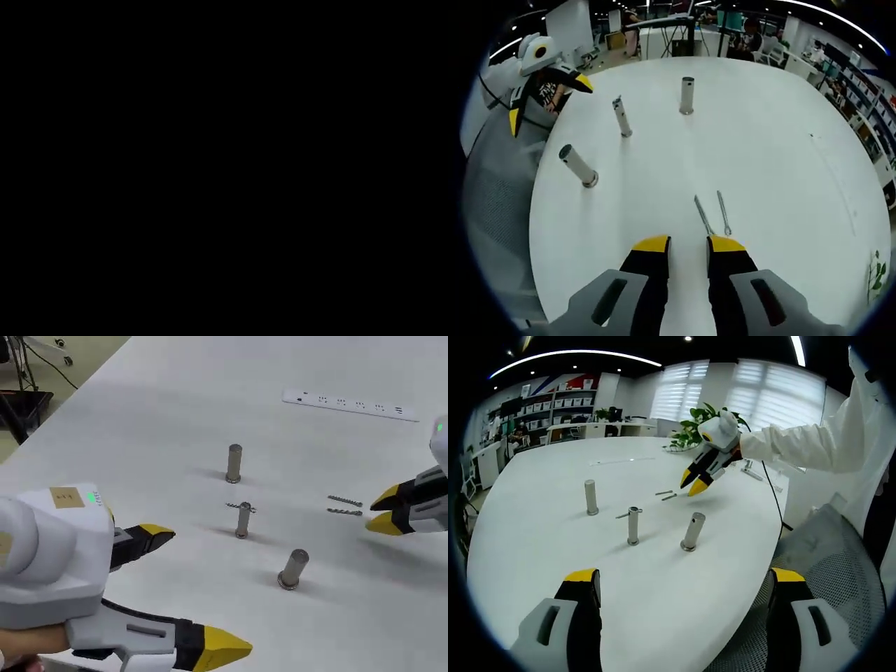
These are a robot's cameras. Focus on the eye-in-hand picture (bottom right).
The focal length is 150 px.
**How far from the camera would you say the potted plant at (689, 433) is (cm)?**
approx. 81 cm

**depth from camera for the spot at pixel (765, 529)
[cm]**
approx. 34 cm

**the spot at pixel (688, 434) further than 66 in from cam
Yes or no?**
no

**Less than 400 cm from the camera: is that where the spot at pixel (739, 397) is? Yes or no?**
yes

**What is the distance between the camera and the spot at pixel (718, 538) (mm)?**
approx. 278 mm

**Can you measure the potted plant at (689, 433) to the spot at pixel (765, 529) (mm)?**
approx. 703 mm

